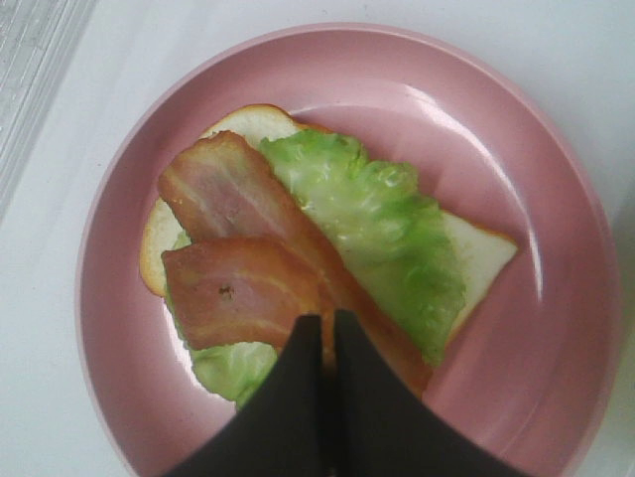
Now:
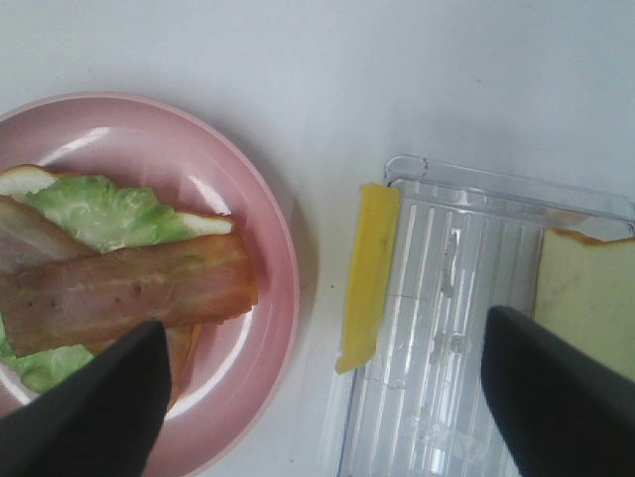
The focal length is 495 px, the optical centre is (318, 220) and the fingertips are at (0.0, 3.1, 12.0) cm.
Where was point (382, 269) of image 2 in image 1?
out of view
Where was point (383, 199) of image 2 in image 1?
out of view
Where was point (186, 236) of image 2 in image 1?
[445, 246]
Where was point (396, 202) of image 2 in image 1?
out of view
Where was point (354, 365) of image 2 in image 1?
out of view
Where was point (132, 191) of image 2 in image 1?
[389, 166]
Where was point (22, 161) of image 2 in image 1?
[265, 101]
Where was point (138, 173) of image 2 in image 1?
[393, 148]
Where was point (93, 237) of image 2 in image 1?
[324, 214]
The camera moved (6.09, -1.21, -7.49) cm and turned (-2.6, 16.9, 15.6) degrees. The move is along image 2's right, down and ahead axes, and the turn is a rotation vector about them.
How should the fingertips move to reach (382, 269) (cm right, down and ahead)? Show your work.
Same point in image 1: out of view, so can't triangulate
Depth by eye ≈ 24.6 cm
Right of the camera = (x - centre x) · depth / focal length = (382 - 318) · 24.6 / 495 = 3.2 cm
Down from the camera = (y - centre y) · depth / focal length = (269 - 220) · 24.6 / 495 = 2.4 cm
Offset = (right, down, depth) - fingertips = (3.2, 2.4, 24.6) - (0.0, 3.1, 12.0) = (3.2, -0.7, 12.6) cm
Would the fingertips close on that exact spot? no
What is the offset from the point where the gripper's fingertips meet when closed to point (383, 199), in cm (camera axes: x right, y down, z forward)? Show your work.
Same point in image 1: out of view, so can't triangulate
Depth by eye ≈ 23.1 cm
Right of the camera = (x - centre x) · depth / focal length = (383 - 318) · 23.1 / 495 = 3.0 cm
Down from the camera = (y - centre y) · depth / focal length = (199 - 220) · 23.1 / 495 = -1.0 cm
Offset = (right, down, depth) - fingertips = (3.0, -1.0, 23.1) - (0.0, 3.1, 12.0) = (3.0, -4.1, 11.1) cm
Would the fingertips close on that exact spot? no
